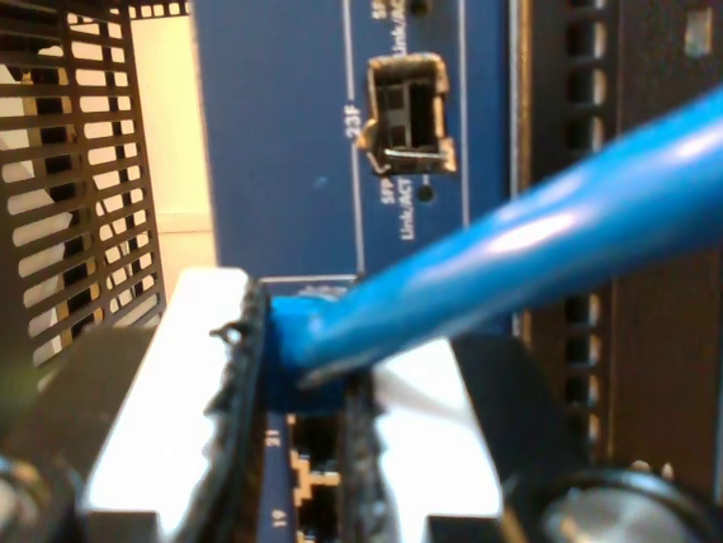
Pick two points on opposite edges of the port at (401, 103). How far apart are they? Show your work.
Real size ≈ 1.6 cm
Edge pixels: (398, 58), (408, 173)
Size in pixels = √((408 - 398)² + (173 - 58)²) = 115 px
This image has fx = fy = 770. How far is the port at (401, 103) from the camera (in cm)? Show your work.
Distance from the camera = focal length × real size / size in pixels = 770 × 1.6 / 115 = 10.7 cm
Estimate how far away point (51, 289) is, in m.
0.38
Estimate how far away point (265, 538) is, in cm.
12.9
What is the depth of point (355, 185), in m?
0.11
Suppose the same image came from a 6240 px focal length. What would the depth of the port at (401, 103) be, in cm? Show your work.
Distance from the camera = focal length × real size / size in pixels = 6240 × 1.6 / 115 = 86.8 cm
